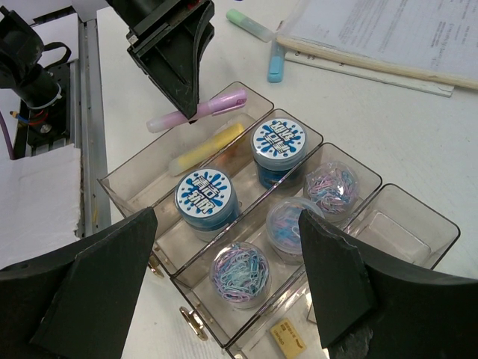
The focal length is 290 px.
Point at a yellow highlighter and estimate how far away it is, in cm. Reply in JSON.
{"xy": [181, 164], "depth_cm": 40.6}
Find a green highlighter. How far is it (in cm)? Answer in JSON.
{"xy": [234, 16], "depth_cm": 56.2}
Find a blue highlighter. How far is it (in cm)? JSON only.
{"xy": [278, 51], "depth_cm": 50.0}
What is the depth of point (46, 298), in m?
0.066
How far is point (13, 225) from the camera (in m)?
0.419
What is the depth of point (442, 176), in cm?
35.2
